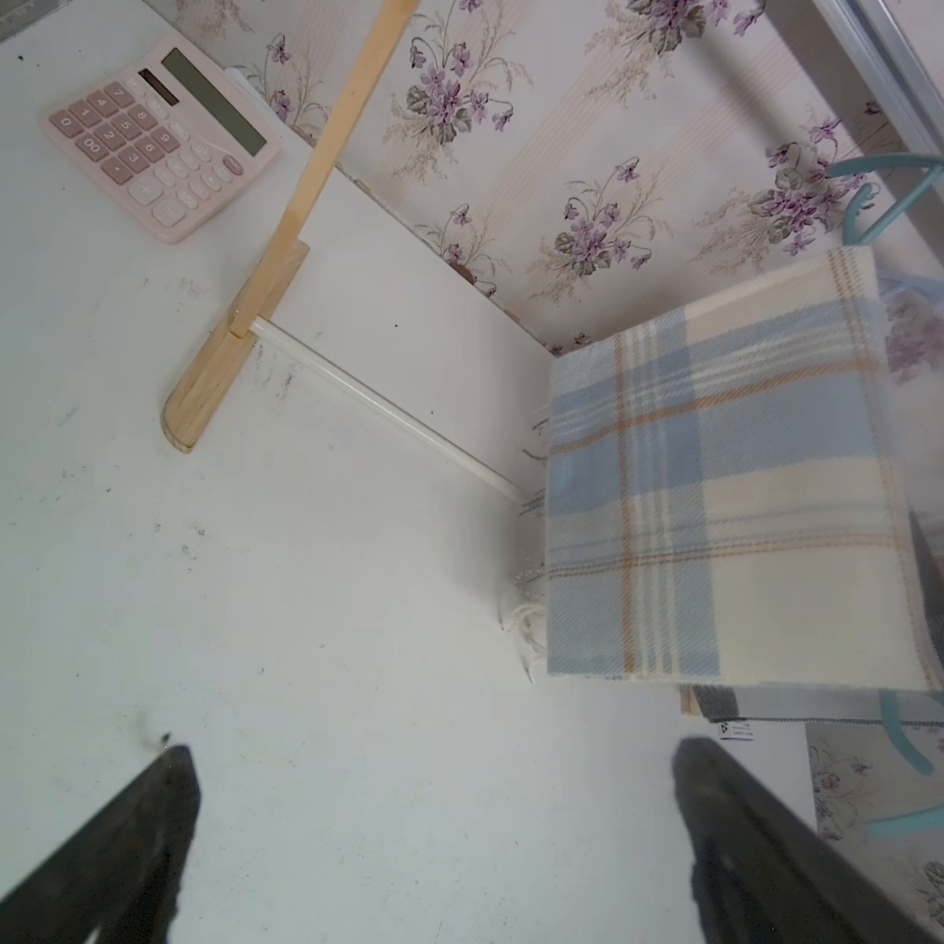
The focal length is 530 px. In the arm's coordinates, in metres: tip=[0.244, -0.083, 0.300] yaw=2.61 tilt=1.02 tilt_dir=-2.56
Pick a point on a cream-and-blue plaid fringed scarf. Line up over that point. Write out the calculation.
Cream-and-blue plaid fringed scarf: pixel (733, 558)
Going straight down, the gripper lands at: (156, 725)
Error right in the image ~ 0.259 m
Error up in the image ~ 0.085 m
Image right, in the arm's axes = (cos(yaw), sin(yaw)) = (cos(2.61), sin(2.61)) = (-0.862, 0.507)
Image up, in the arm's axes = (-sin(yaw), cos(yaw)) = (-0.507, -0.862)
Move = error right * image right + error up * image up = 0.259 * (-0.862, 0.507) + 0.085 * (-0.507, -0.862) = (-0.266, 0.058) m
Goal = tip + move = (0.244, -0.083) + (-0.266, 0.058) = (-0.022, -0.025) m
Length of the move = sqrt((-0.266)**2 + 0.058**2) = 0.272 m
Lined up before moving (within 0.02 m)? 0.272 >= 0.02, so no
